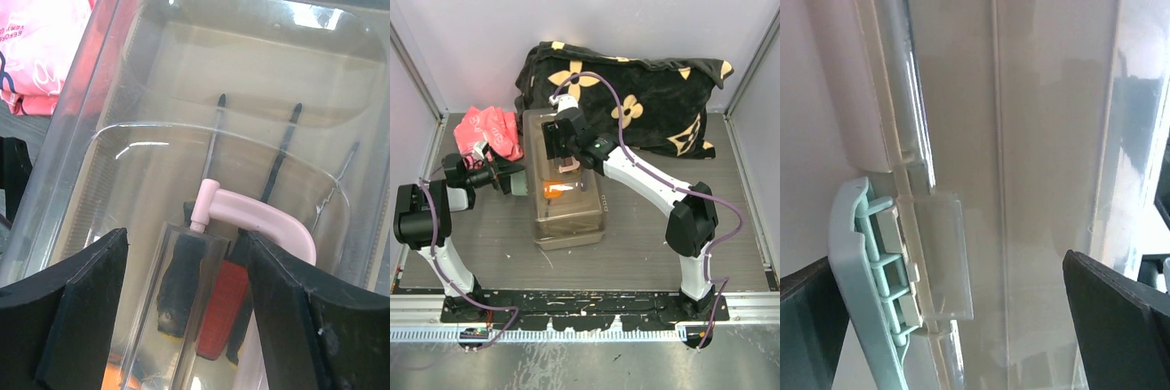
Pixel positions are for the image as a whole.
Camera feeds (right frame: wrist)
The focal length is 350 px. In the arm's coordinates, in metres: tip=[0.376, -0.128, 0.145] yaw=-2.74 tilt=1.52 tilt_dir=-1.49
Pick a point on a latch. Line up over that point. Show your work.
Latch: pixel (873, 302)
Going straight down, the gripper lands at: (922, 255)
Error right in the picture ~ -0.039 m
Error up in the picture ~ -0.025 m
Picture right, in the arm's axes = (cos(yaw), sin(yaw)) = (cos(-2.74), sin(-2.74)) = (-0.920, -0.391)
Picture up, in the arm's axes = (-sin(yaw), cos(yaw)) = (0.391, -0.920)
Move = error right * picture right + error up * picture up = -0.039 * (-0.920, -0.391) + (-0.025) * (0.391, -0.920) = (0.026, 0.038) m
Target = tip + move = (0.376, -0.128) + (0.026, 0.038) = (0.402, -0.090) m
Length of the move = sqrt(0.026**2 + 0.038**2) = 0.046 m
Lined up to begin with (within 0.02 m)? 0.046 >= 0.02, so no
